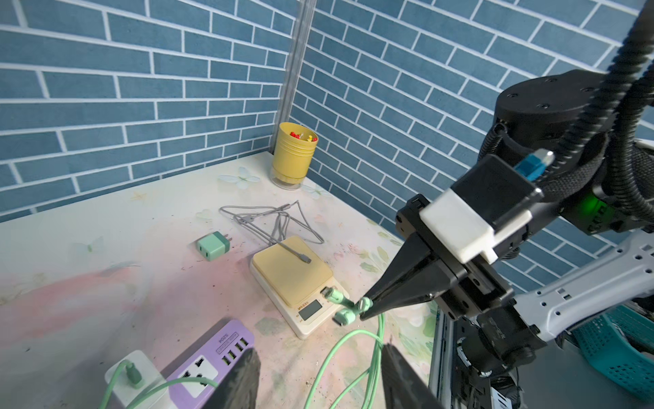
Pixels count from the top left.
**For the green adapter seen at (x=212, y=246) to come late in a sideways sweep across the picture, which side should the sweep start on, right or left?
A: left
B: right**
B

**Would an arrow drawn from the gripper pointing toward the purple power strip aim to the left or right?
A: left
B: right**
A

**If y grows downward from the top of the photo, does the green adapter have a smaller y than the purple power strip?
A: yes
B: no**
A

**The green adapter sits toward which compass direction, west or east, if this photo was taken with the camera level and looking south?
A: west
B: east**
B

